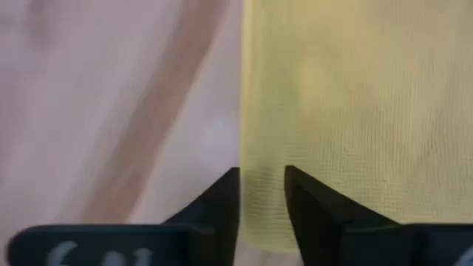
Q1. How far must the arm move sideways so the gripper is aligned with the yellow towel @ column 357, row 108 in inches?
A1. right by 2.1 in

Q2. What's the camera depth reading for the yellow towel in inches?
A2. 4.9 in

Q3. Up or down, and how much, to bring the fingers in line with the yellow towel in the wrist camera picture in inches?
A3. up by 1.0 in

